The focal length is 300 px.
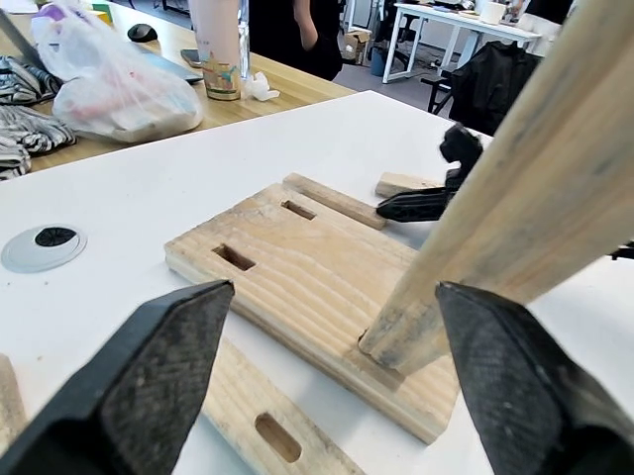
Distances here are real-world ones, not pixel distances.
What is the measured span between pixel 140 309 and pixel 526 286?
0.364 ft

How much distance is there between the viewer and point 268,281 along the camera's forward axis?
0.718ft

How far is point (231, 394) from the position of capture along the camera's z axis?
0.165m

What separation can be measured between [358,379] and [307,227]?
0.470 feet

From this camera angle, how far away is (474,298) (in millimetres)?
75

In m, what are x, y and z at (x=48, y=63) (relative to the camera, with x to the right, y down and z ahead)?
(-0.361, -0.254, 0.381)

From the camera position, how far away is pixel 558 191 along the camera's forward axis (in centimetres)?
7.7

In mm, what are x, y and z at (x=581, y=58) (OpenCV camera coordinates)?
(52, -41, 60)

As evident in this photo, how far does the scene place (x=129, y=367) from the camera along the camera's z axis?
0.053 meters

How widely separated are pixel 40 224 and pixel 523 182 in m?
0.359

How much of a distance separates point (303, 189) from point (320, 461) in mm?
255

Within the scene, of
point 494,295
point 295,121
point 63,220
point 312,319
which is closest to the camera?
point 494,295

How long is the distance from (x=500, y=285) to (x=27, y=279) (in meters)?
0.311

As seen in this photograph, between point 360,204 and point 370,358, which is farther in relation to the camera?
point 360,204

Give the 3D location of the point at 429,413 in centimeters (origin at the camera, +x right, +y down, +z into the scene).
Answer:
(5.7, 8.4, 16.5)

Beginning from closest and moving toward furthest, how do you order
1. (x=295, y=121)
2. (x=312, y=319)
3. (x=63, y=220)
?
(x=312, y=319) < (x=63, y=220) < (x=295, y=121)

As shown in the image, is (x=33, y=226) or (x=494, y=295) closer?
(x=494, y=295)

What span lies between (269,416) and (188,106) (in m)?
0.457

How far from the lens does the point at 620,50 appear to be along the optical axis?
56mm

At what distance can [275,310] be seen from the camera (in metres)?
0.201

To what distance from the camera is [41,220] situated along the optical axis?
269 mm

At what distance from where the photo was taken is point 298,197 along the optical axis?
30.5cm

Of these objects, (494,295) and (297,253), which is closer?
(494,295)
